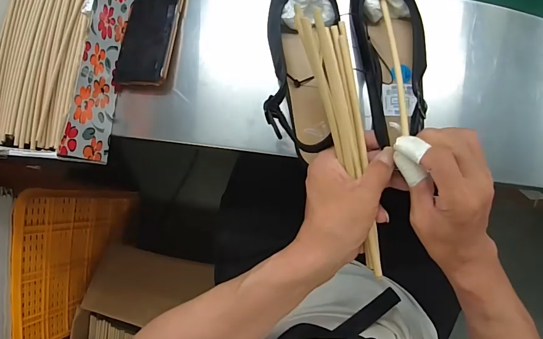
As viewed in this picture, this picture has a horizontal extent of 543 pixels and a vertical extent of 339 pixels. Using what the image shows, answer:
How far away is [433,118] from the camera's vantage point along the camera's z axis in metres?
1.42

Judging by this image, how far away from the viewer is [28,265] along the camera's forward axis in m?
0.72

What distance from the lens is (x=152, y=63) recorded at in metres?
0.52

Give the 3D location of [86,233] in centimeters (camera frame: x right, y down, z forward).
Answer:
(-51.9, 18.5, 97.0)

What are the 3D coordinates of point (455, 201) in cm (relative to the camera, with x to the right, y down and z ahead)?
(15.2, 2.7, 28.7)

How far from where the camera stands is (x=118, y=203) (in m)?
1.13

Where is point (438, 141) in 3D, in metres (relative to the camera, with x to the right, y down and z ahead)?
(0.145, -0.023, 0.307)

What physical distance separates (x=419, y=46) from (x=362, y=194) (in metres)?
0.20

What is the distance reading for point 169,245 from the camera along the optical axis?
1285 mm

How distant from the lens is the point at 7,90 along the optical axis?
1.422ft

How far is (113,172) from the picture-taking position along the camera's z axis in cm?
130.6

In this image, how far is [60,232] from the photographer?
0.84 m

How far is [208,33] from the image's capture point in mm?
1500
